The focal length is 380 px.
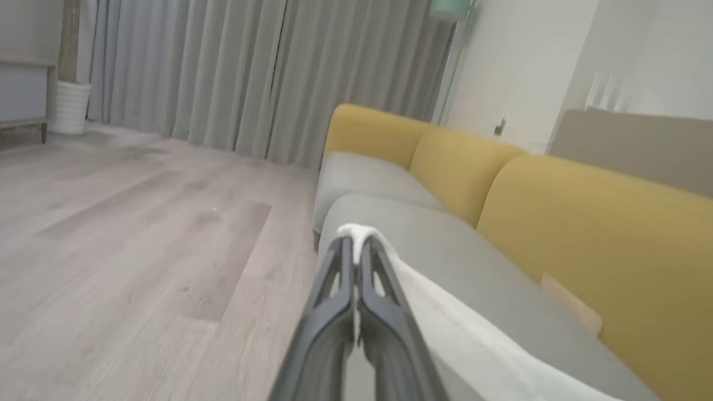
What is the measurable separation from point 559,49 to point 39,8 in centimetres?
322.9

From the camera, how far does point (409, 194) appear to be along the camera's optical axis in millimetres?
1743

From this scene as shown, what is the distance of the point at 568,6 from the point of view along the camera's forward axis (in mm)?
1813

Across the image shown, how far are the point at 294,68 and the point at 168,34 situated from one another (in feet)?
3.644

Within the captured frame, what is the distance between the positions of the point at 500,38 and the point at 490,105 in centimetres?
46.7

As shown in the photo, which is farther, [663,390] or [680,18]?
[680,18]

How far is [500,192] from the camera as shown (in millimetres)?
1452

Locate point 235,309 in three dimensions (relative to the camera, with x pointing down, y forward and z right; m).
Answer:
(0.341, 1.163, -0.377)

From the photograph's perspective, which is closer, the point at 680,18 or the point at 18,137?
the point at 680,18

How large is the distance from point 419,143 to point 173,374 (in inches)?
85.48

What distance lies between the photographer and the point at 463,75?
3047 millimetres

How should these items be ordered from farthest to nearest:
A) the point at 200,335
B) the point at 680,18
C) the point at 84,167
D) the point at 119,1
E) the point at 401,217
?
the point at 119,1
the point at 84,167
the point at 680,18
the point at 401,217
the point at 200,335

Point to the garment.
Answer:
[524,393]

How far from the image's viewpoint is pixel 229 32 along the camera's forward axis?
10.750 feet

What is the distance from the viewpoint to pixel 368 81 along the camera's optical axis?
11.571 feet

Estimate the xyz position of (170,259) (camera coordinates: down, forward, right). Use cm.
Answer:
(21.6, 135.4, -67.7)

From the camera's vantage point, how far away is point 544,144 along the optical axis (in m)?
1.763

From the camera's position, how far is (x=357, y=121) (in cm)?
273.9
